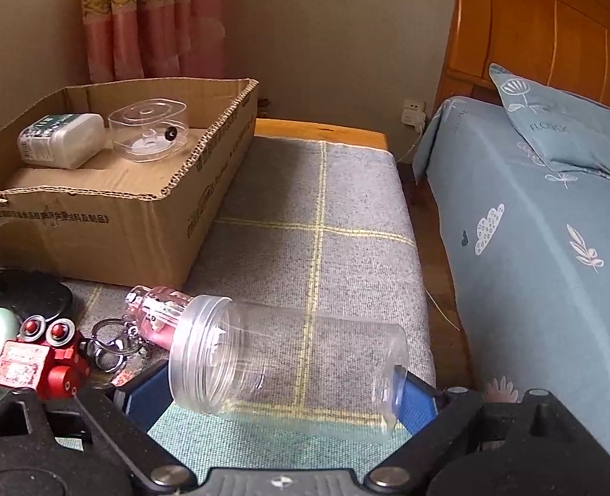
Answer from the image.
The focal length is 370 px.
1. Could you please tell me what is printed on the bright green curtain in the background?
The curtain is actually pinkish red, with a yellowish pattern.
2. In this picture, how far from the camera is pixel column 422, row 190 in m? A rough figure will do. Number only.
1.20
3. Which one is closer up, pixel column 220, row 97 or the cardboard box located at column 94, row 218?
cardboard box located at column 94, row 218
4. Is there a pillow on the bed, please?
Yes, there is a pillow on the bed.
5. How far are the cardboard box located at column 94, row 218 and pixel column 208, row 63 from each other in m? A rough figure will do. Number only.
0.90
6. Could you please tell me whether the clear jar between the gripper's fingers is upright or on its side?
On its side
